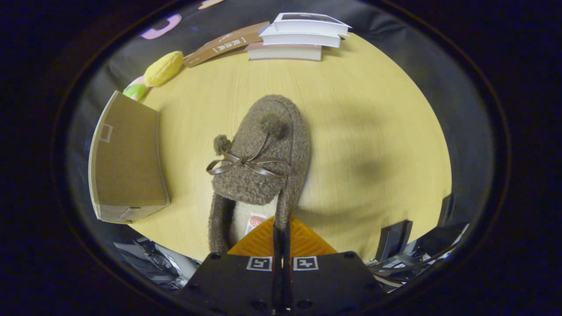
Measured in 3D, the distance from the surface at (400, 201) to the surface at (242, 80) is 35.3 cm.
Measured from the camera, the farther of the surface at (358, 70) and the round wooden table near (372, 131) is the surface at (358, 70).
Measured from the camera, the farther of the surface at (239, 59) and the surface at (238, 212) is the surface at (239, 59).
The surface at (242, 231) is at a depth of 15.7 cm.
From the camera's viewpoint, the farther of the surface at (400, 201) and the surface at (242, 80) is the surface at (242, 80).
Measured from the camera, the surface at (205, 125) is 21.4 cm away.
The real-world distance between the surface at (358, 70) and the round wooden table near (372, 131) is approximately 16.5 cm.
